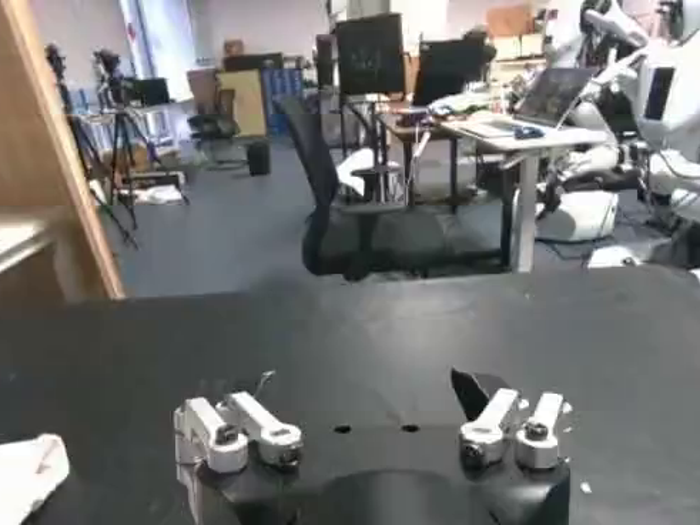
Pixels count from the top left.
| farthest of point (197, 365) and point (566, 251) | point (566, 251) |
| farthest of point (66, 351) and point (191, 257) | point (191, 257) |
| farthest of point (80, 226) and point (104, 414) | point (80, 226) |
